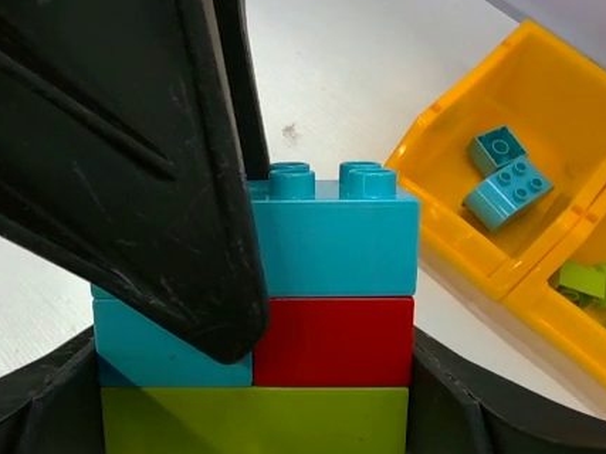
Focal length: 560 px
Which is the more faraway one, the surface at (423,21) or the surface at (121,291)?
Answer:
Looks like the surface at (423,21).
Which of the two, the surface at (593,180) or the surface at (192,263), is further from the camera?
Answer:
The surface at (593,180).
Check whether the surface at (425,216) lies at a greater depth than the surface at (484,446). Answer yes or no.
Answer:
yes
